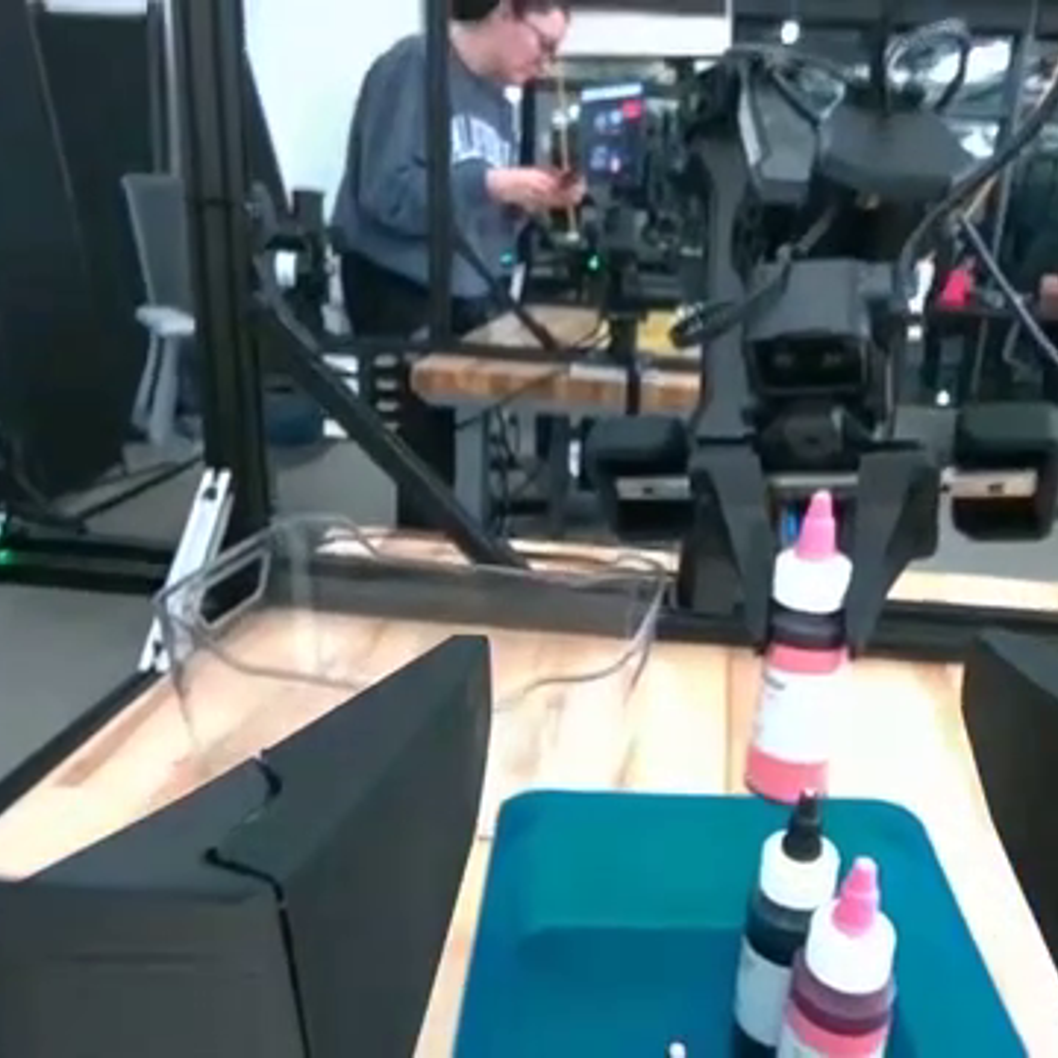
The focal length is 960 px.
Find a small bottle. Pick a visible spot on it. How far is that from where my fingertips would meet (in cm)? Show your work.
Where the fingertips would meet: pixel (752, 683), depth ~ 10.9 cm
Small bottle: pixel (803, 665), depth ~ 33.9 cm
Ahead = object depth - fingertip depth = 33.9 - 10.9 = 23.0 cm
Right of the fingertips ~ 4.1 cm
Down from the fingertips ~ 3.3 cm
Total distance = sqrt(ahead**2 + right**2 + down**2) = sqrt(23.0**2 + 4.1**2 + 3.3**2) = 23.6 cm
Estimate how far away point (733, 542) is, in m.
0.359
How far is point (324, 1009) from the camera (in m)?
0.064
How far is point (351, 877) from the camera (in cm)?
6.7
